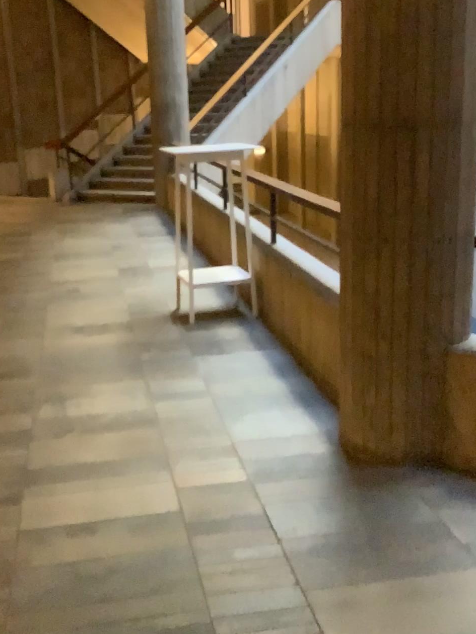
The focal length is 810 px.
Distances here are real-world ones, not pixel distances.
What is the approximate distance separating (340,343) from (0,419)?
5.67ft

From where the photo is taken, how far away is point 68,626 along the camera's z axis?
2.40 meters

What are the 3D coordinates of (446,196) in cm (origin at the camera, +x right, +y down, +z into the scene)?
(79, -46, 312)

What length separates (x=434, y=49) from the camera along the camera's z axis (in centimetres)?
296

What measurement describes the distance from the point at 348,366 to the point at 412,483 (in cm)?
54

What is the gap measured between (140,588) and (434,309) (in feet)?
5.06

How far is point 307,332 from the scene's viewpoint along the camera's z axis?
14.3 ft

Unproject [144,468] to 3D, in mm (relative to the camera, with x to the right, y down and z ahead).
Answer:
(-396, 639, 3434)

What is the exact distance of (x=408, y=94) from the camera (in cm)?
299

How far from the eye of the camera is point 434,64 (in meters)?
2.98

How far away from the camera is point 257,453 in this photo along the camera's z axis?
3.56 metres

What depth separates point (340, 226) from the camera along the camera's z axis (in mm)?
3351

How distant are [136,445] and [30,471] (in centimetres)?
49

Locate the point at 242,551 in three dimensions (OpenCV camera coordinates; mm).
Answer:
(15, 800, 2792)

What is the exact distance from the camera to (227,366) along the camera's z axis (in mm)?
4699

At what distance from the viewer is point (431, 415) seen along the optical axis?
335 cm
